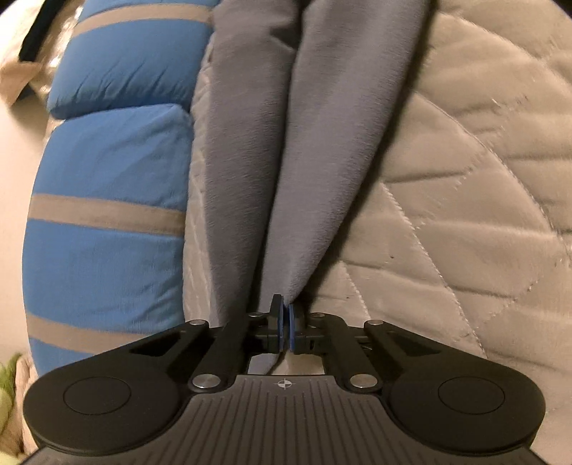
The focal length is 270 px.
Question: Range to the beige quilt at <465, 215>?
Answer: approx. 7.6 centimeters

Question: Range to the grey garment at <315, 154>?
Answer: approx. 13.4 centimeters

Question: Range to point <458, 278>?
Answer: approx. 7.8 centimeters

